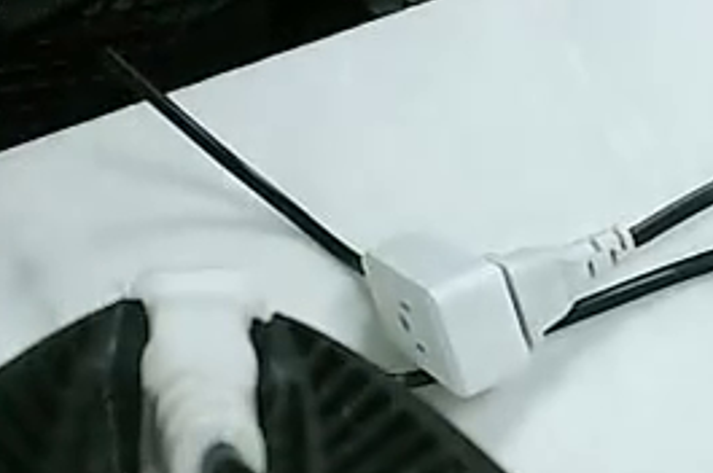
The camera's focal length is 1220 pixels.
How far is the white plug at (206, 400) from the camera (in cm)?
11.9
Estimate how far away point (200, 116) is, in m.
0.44
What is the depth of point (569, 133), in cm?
36.8
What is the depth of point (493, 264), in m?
0.29
